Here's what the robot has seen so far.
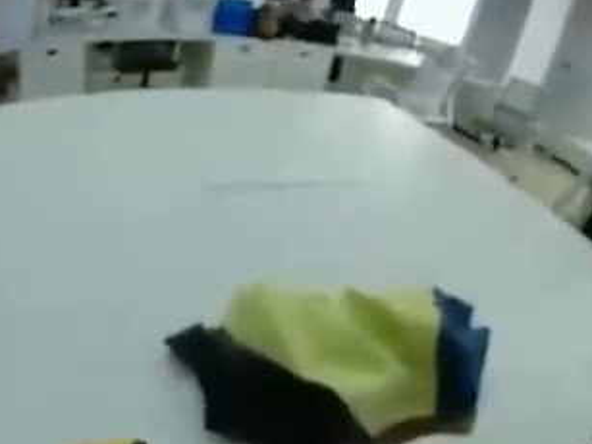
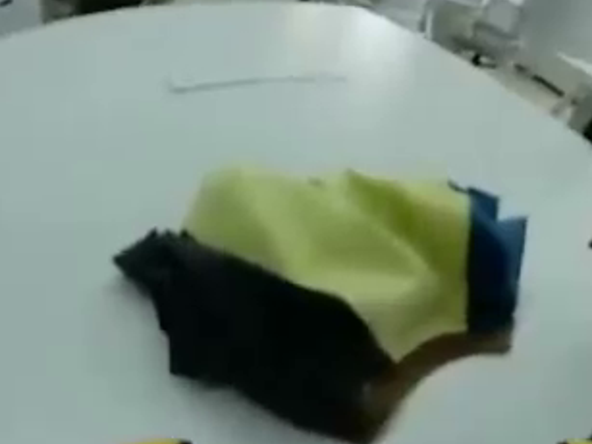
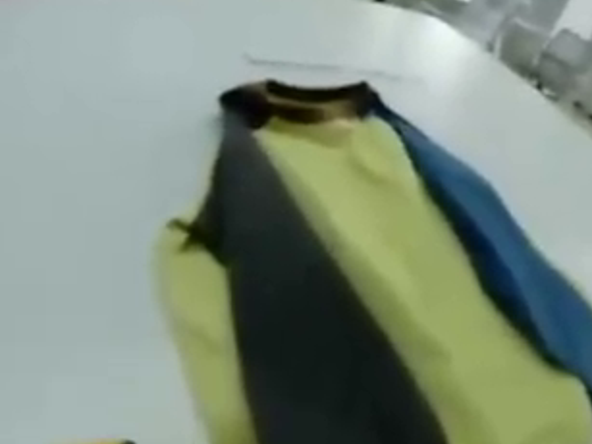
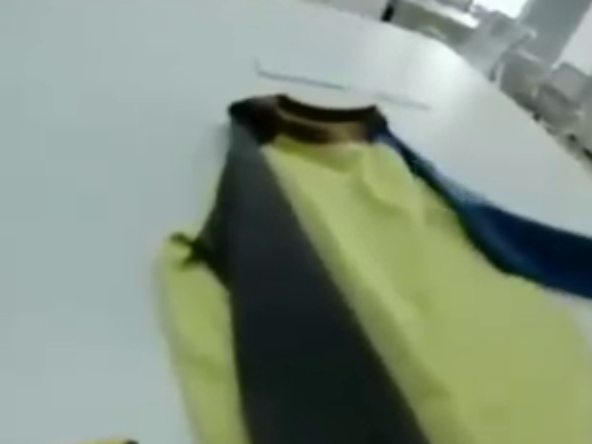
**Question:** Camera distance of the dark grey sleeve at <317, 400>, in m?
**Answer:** Looking through the camera, the dark grey sleeve at <317, 400> is about 0.194 m away.

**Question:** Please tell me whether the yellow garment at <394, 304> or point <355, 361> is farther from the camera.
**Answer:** Out of the yellow garment at <394, 304> and point <355, 361>, the one further from the camera is the yellow garment at <394, 304>.

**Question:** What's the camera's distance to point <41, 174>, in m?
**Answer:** From the viewpoint of this photo, point <41, 174> is 0.280 m away.

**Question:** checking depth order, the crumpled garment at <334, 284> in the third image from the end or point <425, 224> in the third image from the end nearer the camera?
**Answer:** Looking at the crumpled garment at <334, 284> in the third image from the end and point <425, 224> in the third image from the end, the camera sits closer to the crumpled garment at <334, 284> in the third image from the end.

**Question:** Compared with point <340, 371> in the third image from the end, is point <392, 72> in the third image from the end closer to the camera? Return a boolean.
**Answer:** false

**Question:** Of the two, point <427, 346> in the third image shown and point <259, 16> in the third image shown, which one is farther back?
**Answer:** As for point <427, 346> in the third image shown and point <259, 16> in the third image shown, the farther away is point <259, 16> in the third image shown.

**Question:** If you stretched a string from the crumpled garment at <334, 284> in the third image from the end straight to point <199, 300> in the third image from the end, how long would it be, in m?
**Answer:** As the crow flies, the crumpled garment at <334, 284> in the third image from the end to point <199, 300> in the third image from the end is 0.071 m.

